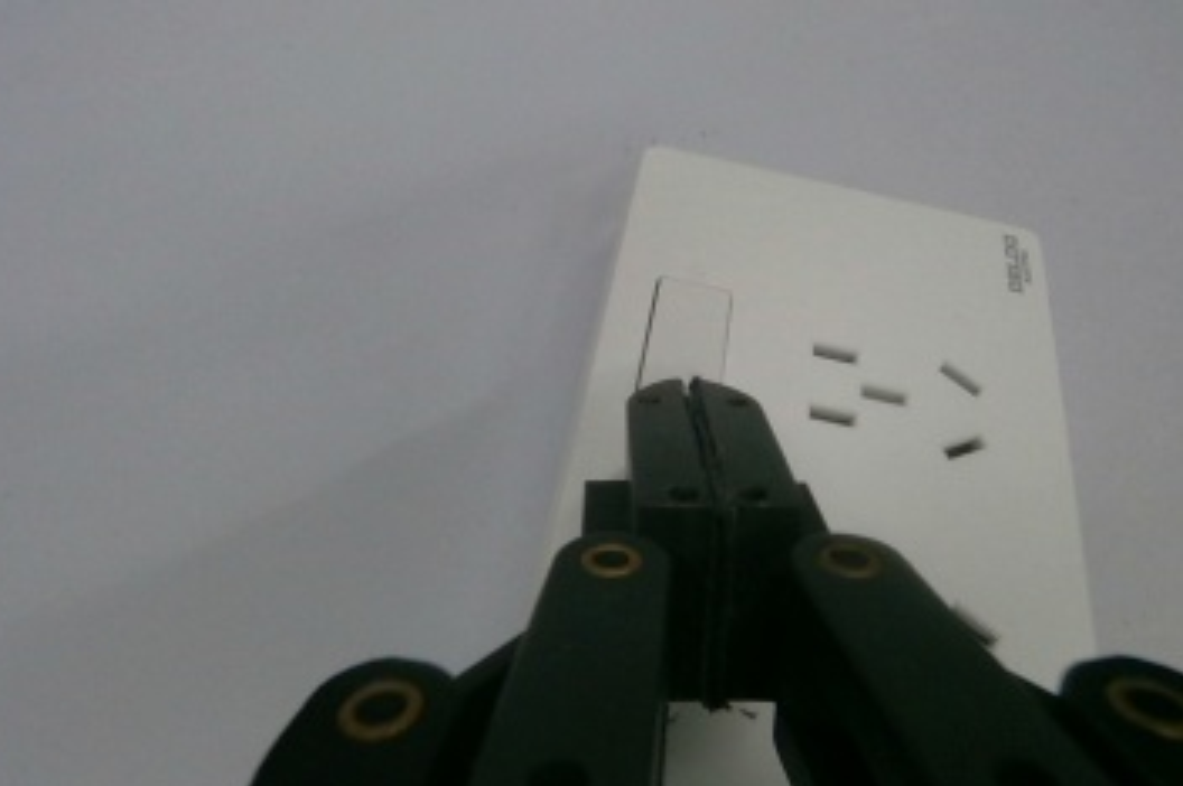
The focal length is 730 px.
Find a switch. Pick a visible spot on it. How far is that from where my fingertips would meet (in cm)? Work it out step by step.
Where the fingertips would meet: pixel (674, 451), depth ≈ 11.4 cm
Switch: pixel (690, 330), depth ≈ 12.8 cm
Ahead = object depth - fingertip depth = 12.8 - 11.4 = 1.4 cm
Right of the fingertips ≈ 0.4 cm
Down from the fingertips ≈ -2.0 cm
Straight-line distance = sqrt(ahead^2 + right^2 + down^2) = sqrt(1.4^2 + 0.4^2 + (-2.0)^2) = 2.5 cm
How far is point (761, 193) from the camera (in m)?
0.146
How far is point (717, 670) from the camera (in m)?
0.080
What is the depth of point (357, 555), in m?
0.128
